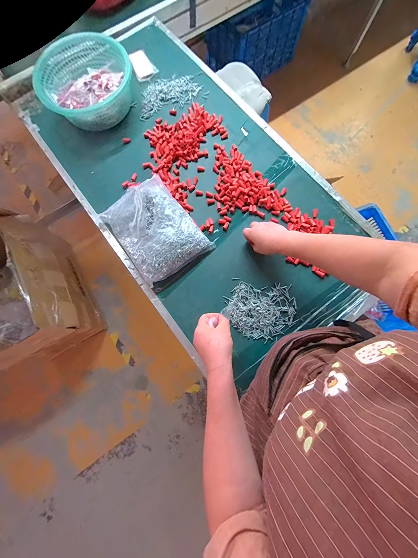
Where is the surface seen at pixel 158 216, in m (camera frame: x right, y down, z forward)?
(-0.133, -0.163, 0.564)

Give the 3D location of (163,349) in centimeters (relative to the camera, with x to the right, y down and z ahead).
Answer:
(-26.1, 40.7, 125.0)

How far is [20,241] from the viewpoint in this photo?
0.96 metres

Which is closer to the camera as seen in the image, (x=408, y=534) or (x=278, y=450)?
(x=408, y=534)

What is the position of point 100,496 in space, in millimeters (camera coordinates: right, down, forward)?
(-543, 1092, 1085)

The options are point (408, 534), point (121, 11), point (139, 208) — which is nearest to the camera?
point (408, 534)

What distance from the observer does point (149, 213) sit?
1.837 ft

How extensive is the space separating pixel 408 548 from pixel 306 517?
70 mm

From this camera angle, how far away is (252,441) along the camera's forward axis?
1.348 ft

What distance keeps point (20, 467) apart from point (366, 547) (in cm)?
189.0

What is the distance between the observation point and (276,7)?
142.3cm

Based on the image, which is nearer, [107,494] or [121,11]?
[121,11]

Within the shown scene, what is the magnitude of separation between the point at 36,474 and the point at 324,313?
1.84m

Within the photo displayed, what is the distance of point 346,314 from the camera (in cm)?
56.3

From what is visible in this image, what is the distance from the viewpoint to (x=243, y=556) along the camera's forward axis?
0.22 metres

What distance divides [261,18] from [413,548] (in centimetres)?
230.5

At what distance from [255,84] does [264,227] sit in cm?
93.1

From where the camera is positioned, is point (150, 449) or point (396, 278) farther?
point (150, 449)

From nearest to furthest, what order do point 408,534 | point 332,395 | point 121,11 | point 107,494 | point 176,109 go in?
point 408,534, point 332,395, point 176,109, point 121,11, point 107,494

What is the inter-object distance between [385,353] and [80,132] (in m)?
0.94

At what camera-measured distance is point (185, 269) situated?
592mm

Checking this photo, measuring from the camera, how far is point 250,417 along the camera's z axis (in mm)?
444

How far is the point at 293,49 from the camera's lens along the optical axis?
4.939ft
